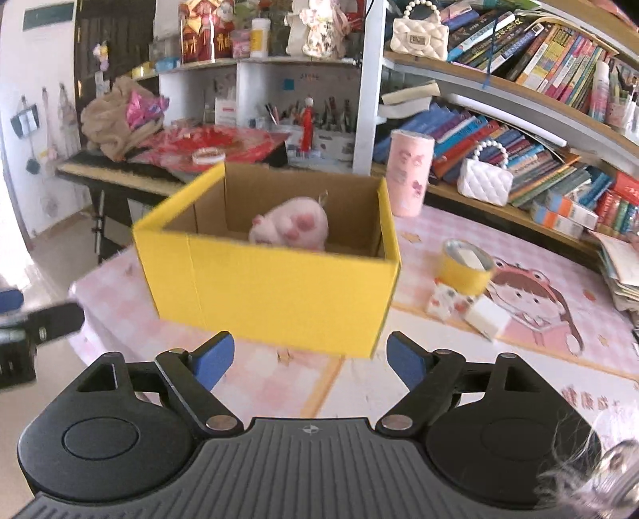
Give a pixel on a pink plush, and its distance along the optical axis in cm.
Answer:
(291, 229), 37.8 cm

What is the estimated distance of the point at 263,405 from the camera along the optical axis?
240mm

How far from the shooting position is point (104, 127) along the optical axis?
828mm

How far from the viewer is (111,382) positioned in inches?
2.68

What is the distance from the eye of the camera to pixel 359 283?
0.233m

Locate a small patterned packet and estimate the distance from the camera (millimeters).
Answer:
(443, 301), 346 millimeters

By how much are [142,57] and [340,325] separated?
5.590ft

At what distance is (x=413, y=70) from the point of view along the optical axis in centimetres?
59.3

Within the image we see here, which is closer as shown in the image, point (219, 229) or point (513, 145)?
point (219, 229)

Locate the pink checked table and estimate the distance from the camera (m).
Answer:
(279, 371), 0.272 m

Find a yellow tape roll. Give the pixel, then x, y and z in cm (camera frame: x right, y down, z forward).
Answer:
(463, 265), at (21.2, 0.0, 36.9)

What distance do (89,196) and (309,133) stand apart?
2378mm

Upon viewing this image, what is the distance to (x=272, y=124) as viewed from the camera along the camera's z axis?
2.838 ft

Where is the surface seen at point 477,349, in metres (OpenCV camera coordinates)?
(0.199, 0.098, 0.300)

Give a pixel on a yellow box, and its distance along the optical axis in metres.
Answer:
(279,287), 0.249 metres

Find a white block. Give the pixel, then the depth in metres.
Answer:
[485, 317], 0.311 metres

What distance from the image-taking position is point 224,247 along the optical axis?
23.4cm

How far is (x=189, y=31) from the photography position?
2.114 feet

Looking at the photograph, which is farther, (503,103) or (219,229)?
(503,103)

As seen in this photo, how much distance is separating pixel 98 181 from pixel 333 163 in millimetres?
709

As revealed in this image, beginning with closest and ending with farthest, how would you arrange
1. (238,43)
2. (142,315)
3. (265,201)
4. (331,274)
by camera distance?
(331,274)
(142,315)
(265,201)
(238,43)

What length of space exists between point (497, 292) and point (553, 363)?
0.148 m

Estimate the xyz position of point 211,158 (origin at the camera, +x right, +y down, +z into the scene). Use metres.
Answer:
(-0.221, -0.246, 0.630)
